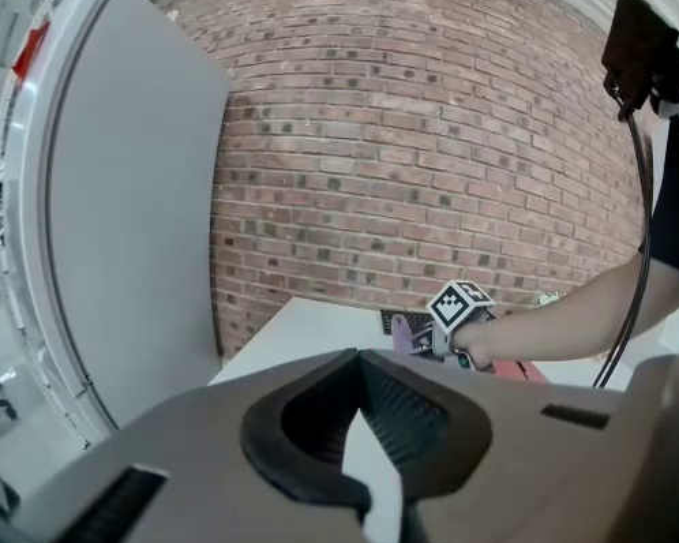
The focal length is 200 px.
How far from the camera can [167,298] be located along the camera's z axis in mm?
505

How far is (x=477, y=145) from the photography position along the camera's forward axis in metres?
0.515

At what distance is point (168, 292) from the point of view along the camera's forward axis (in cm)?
51.0

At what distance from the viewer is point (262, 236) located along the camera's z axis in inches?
27.50

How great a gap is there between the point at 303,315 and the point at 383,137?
24.04 inches

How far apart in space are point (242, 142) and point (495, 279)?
3.397 feet

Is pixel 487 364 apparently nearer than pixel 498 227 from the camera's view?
Yes

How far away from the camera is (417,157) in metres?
0.559

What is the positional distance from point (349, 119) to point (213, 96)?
44.2cm

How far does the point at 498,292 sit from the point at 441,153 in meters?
0.543

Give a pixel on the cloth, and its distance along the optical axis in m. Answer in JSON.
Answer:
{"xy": [404, 333], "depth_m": 0.419}

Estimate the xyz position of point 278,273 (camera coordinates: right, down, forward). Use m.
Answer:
(-0.217, 0.009, 0.727)

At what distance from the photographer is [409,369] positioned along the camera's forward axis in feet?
0.273

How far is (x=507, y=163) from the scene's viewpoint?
51.2cm

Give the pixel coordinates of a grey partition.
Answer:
(128, 220)

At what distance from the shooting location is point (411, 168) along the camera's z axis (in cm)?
57.2

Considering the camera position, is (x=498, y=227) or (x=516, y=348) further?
(x=498, y=227)

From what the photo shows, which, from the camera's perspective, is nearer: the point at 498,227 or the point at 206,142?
the point at 206,142

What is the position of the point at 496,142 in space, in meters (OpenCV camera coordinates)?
(0.527, -0.428, 0.499)
